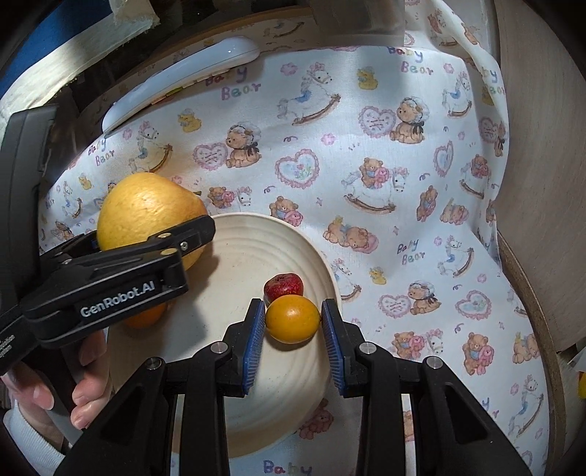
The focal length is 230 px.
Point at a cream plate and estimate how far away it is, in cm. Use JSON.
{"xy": [251, 248], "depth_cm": 18.7}
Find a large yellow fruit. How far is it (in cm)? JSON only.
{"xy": [145, 204], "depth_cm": 11.3}
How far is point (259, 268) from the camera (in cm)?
17.7
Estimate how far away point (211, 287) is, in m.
0.174
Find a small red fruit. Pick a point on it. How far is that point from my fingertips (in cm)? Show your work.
Where the fingertips would meet: pixel (294, 309), depth ≈ 12.9 cm
Small red fruit: pixel (288, 283), depth ≈ 14.2 cm
Ahead = object depth - fingertip depth = 14.2 - 12.9 = 1.3 cm
Right of the fingertips ≈ -0.4 cm
Down from the fingertips ≈ -1.3 cm
Distance = √(ahead² + right² + down²) = √(1.3² + (-0.4)² + (-1.3)²) = 1.9 cm
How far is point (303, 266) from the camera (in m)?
0.162
